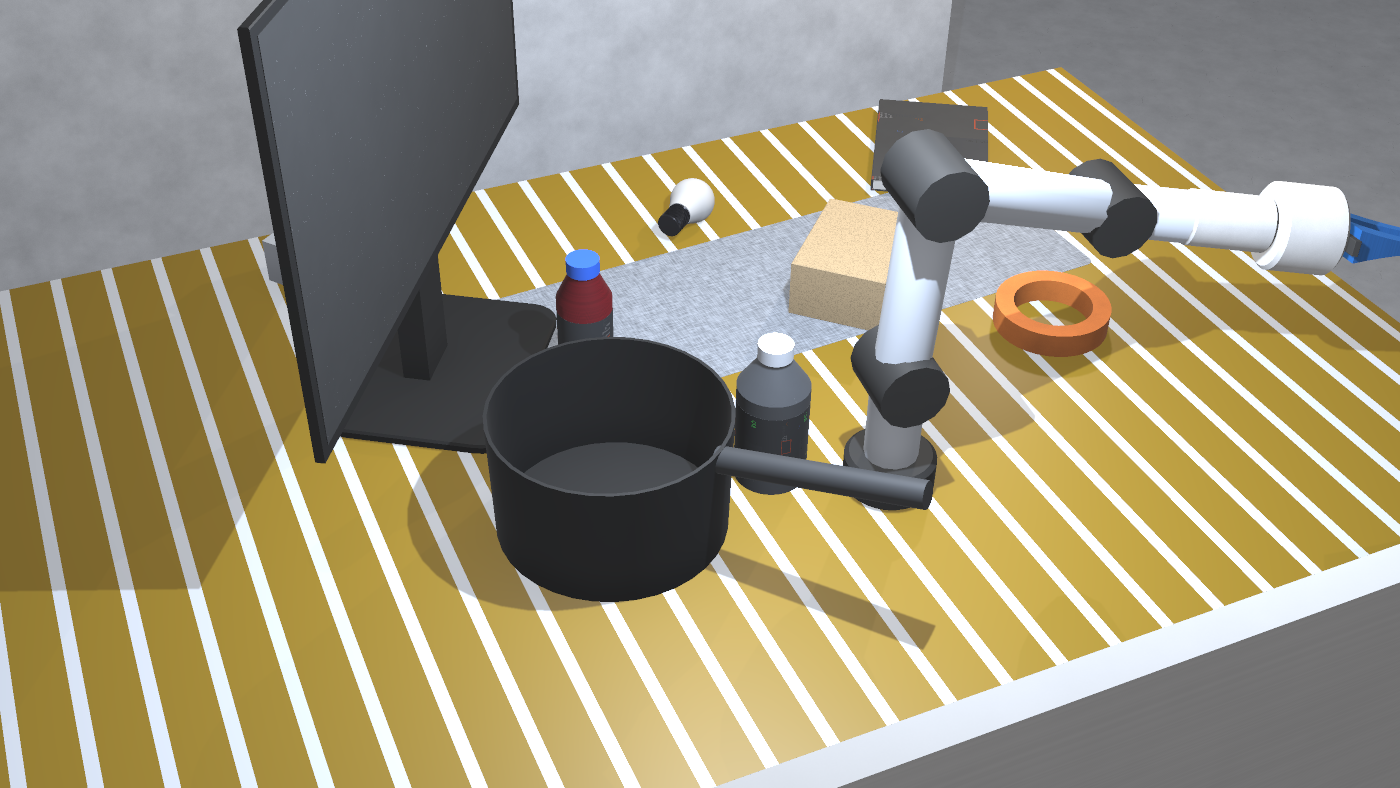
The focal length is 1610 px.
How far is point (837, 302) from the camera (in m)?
1.553
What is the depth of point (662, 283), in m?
1.619
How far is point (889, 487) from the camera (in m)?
1.176
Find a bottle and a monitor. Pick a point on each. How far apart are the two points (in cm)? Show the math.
Bottle: pixel (773, 407), depth: about 131.4 cm
Monitor: pixel (383, 208), depth: about 126.3 cm
Difference across the image: about 34.6 cm
Depth difference = 131.4 - 126.3 = 5.1 cm
Straight-line distance = sqrt(difference across the image^2 + depth difference^2) = sqrt(34.6^2 + 5.1^2) = 35.0 cm
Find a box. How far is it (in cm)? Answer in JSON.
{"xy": [844, 265], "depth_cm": 154.2}
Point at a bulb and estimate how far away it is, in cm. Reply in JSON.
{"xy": [687, 206], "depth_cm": 166.9}
